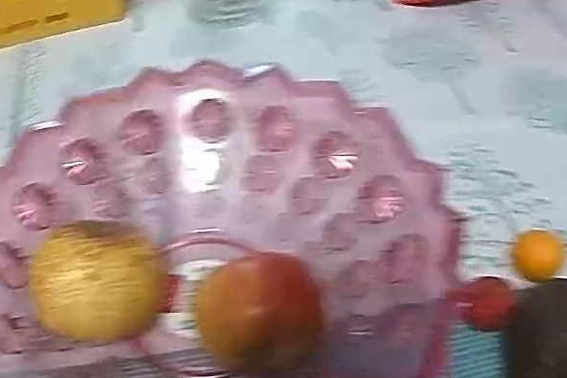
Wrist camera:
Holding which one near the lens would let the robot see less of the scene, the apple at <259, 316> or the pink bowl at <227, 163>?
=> The pink bowl
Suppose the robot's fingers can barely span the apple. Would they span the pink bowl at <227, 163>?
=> No
